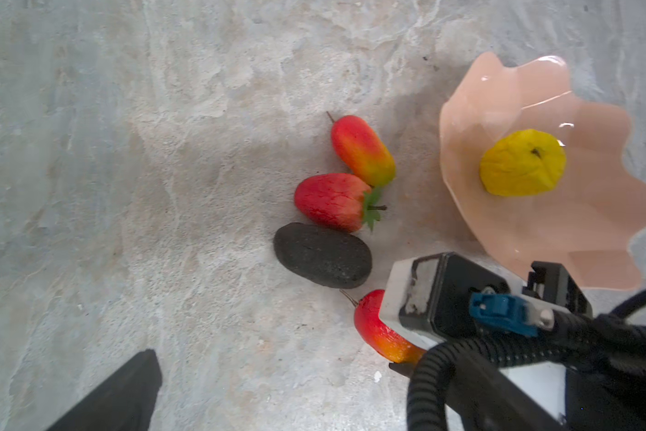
Mirror the photo across its vertical centre line. From the yellow fruit at (522, 162), which way is the dark avocado now, left or right? Answer: right
If you crop this photo from the bottom edge upward, is the yellow fruit at (522, 162) the last of the two to be cut away, compared with the dark avocado? Answer: yes
If you kept only the pixel columns with index below width / 2, would the yellow fruit at (522, 162) still be visible? Answer: no
Should someone behind the camera, looking the same way, grab the peach-pink fruit bowl at (473, 88) with their left or right hand to avoid reaching across their body? Answer: right
Moving the peach-pink fruit bowl at (473, 88) away from the photo's centre by pulling: which side is the puller on, right or left? Answer: right
